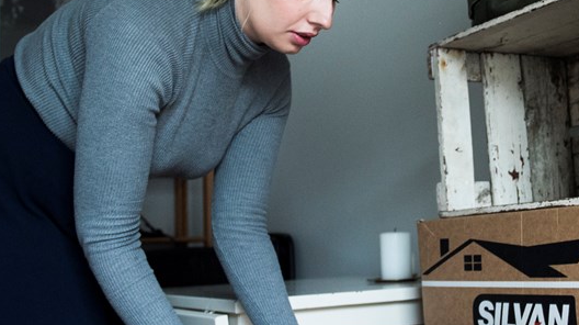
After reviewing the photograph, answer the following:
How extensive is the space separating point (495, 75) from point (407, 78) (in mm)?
770

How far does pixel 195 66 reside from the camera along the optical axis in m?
1.11

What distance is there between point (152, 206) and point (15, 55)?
1906 millimetres

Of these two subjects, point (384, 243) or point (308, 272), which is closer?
point (384, 243)

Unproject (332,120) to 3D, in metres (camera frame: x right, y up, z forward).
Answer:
(0.14, 0.13, 2.62)

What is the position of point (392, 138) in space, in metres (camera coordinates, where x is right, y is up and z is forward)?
(0.29, 0.07, 2.28)

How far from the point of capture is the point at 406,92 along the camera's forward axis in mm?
2226

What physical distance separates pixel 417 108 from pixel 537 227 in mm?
1068

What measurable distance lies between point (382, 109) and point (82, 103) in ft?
4.69

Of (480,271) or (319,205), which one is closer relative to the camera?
(480,271)

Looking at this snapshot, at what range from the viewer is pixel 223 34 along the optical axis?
1122mm

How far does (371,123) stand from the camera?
2393 millimetres

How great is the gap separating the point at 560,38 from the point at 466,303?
50 centimetres

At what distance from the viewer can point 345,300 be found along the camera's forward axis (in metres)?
1.36

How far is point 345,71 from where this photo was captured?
8.38ft

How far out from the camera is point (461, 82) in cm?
141

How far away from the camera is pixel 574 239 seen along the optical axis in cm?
106

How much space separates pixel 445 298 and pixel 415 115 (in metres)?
0.94

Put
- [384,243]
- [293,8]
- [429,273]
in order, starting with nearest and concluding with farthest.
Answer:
[293,8]
[429,273]
[384,243]

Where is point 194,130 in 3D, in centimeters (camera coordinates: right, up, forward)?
(-13, 4, 117)

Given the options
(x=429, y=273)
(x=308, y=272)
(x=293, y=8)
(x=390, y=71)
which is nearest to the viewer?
(x=293, y=8)

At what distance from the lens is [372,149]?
238 centimetres

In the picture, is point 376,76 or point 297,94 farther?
point 297,94
